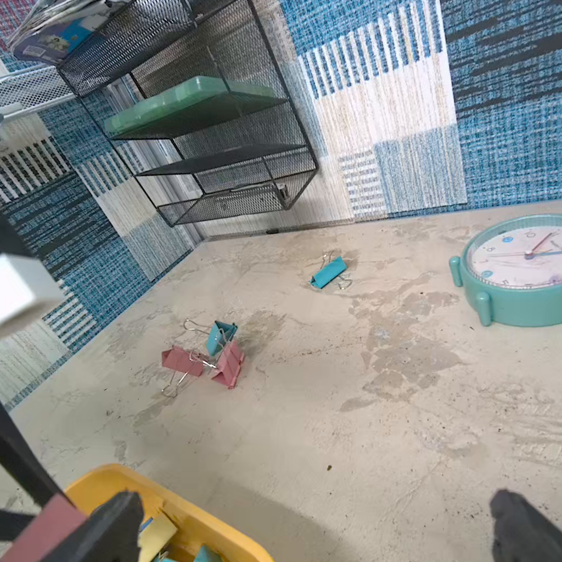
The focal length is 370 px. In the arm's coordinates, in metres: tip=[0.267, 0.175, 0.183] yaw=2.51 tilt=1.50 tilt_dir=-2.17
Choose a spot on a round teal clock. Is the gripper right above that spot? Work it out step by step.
Round teal clock: at (532, 271)
Going straight down, the gripper lands: below the picture
Gap right in the picture ≈ 0.164 m
Gap up in the picture ≈ 0.256 m
Picture right, in the arm's axes = (cos(yaw), sin(yaw)) = (cos(2.51), sin(2.51)) = (-0.807, 0.590)
Picture up, in the arm's axes = (-sin(yaw), cos(yaw)) = (-0.590, -0.807)
Move = gap right · picture right + gap up · picture up = 0.164 · (-0.807, 0.590) + 0.256 · (-0.590, -0.807) = (-0.283, -0.110) m
New position = tip + move = (0.267, 0.175) + (-0.283, -0.110) = (-0.016, 0.065) m
Distance to move = √((-0.283)² + (-0.110)²) = 0.304 m
Lined up (within 0.02 m)? 0.304 ≥ 0.02, so no
